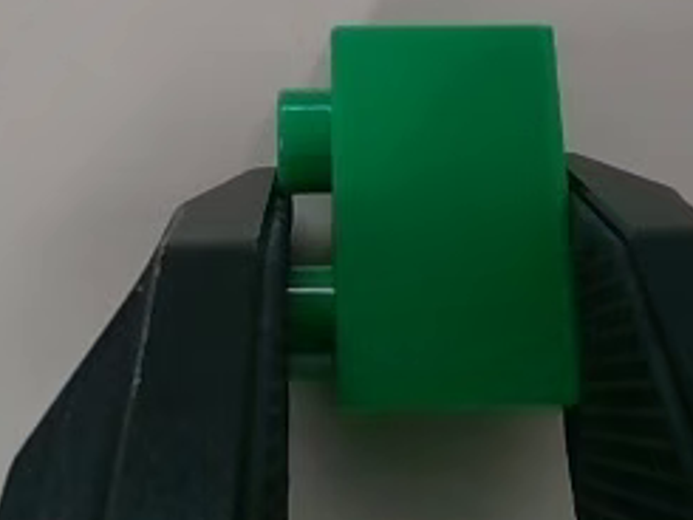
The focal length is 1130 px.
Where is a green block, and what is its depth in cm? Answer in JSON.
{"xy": [445, 213], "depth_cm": 8.5}
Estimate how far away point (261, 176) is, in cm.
9.4
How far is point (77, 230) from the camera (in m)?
0.11
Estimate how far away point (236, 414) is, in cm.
6.4
